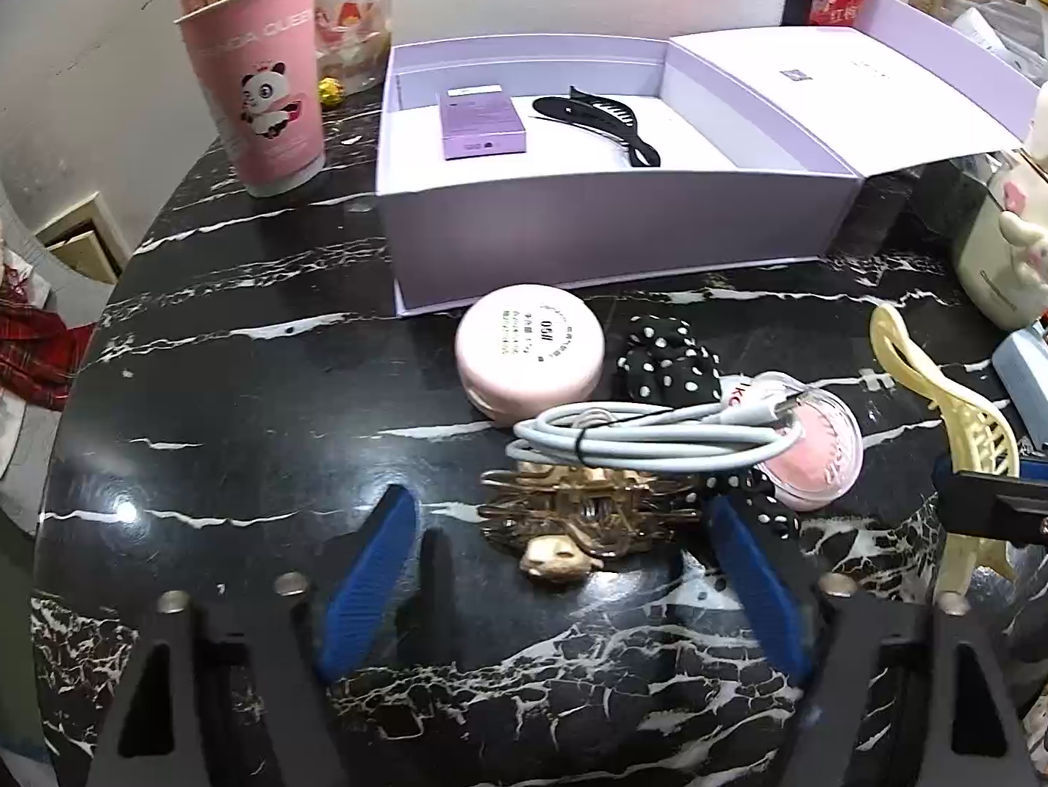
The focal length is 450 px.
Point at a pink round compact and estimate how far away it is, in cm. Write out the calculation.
Pixel: (530, 355)
Edge pixels: (459, 373), (600, 324)
Apparent size = sqrt((600 - 459)^2 + (373 - 324)^2) = 149 px
True size: about 4.9 cm
Depth = focal length * true size / apparent size = 450 * 4.9 / 149 = 14.8 cm
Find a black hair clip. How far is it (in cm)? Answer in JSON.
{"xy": [599, 120], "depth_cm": 26.1}
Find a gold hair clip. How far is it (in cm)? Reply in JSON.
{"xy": [569, 524], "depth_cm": 10.7}
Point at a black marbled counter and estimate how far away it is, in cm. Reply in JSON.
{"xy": [217, 432], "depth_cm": 13.5}
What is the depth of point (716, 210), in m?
0.172
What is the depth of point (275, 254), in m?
0.193
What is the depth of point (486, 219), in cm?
14.8
